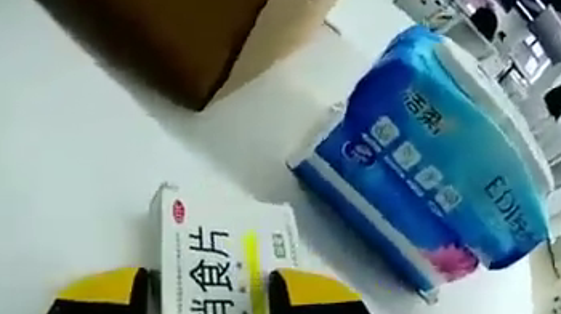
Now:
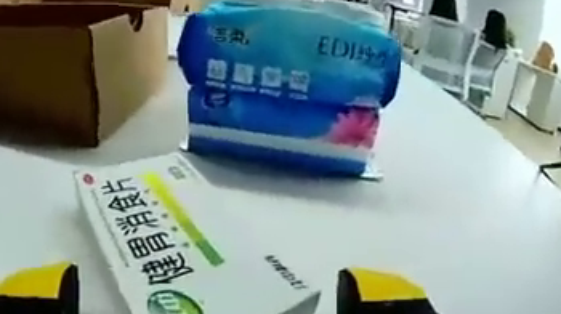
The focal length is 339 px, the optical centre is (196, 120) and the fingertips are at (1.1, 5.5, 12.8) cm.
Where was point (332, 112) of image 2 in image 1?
[447, 239]
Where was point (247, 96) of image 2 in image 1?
[390, 174]
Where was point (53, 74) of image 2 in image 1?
[192, 9]
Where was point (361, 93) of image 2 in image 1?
[483, 247]
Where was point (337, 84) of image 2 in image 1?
[475, 226]
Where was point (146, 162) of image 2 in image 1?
[252, 209]
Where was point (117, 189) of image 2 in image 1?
[207, 248]
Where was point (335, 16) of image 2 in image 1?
[524, 167]
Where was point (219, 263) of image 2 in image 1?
out of view
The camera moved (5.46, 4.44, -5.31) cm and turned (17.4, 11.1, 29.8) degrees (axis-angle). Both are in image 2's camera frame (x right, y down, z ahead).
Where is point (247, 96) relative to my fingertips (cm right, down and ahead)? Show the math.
In image 1: (390, 174)
Lens distortion: too large to triangulate
Depth by eye ≈ 22.3 cm
Right of the camera = (x − centre x) × depth ÷ focal length = (247 − 196) × 22.3 ÷ 339 = 3.4 cm
Down from the camera = (y − centre y) × depth ÷ focal length = (96 − 120) × 22.3 ÷ 339 = -1.6 cm
Offset = (right, down, depth) − fingertips = (3.4, -1.6, 22.3) − (1.1, 5.5, 12.8) = (2.3, -7.1, 9.5) cm
Is that point where the fingertips would close? no
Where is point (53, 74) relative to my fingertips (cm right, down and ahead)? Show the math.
In image 1: (192, 9)
Lens distortion: small
Without the rotation = (192, 9) rotated by (-17.4, -11.1, -29.8) degrees = (101, 143)
Shift in y = 143 − 74 = 69 px
Pixels from centre = 143 − 120 = 23 px
Depth = (focal length × move down − pixels from centre × move ahead) ÷ shift = (339 × 4.44 − 23 × (-5.31)) ÷ 69 = (1505.16 − (-122.13)) ÷ 69 = 1627.29 ÷ 69 = 23.6 cm
Right of the camera ≈ -10.7 cm
Down from the camera ≈ -3.4 cm
Offset = (right, down, depth) − fingertips = (-10.7, -3.4, 23.6) − (1.1, 5.5, 12.8) = (-11.8, -8.9, 10.8) cm
Is that point where the fingertips would close? no
